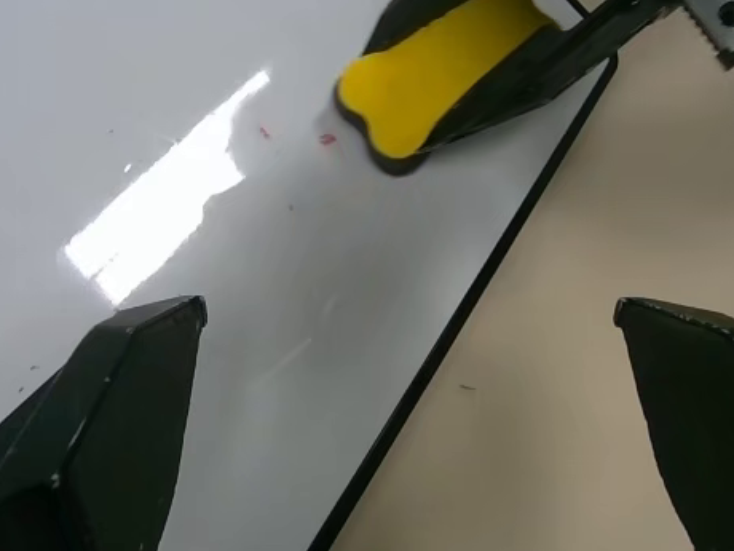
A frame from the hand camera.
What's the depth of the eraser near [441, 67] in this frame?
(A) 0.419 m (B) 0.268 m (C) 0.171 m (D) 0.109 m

C

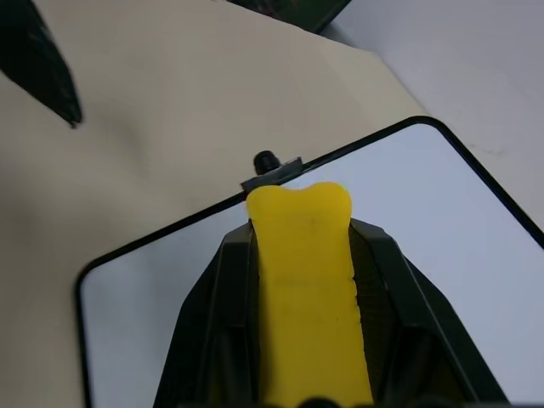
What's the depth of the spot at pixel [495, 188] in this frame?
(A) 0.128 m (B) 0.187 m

A

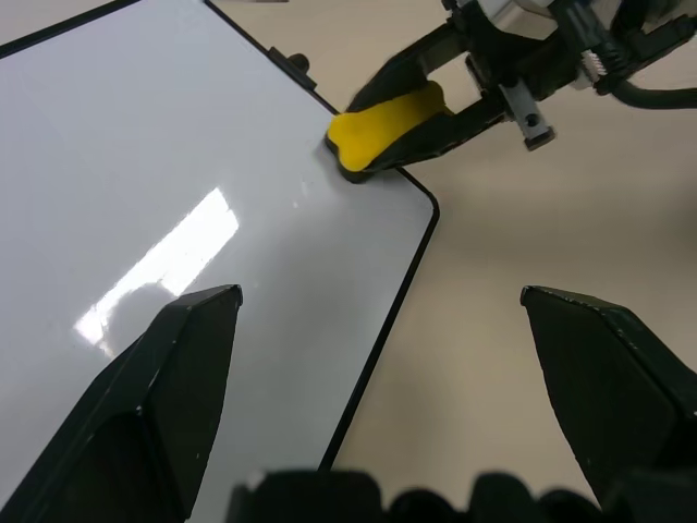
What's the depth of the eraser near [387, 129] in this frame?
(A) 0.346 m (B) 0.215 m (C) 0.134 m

B

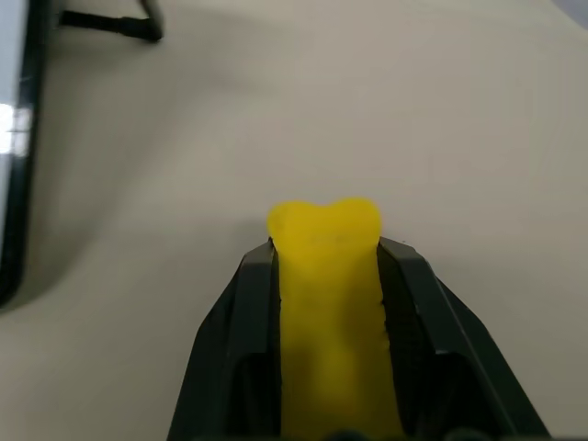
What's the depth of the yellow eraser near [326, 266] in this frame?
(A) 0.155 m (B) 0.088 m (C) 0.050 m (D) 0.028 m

B

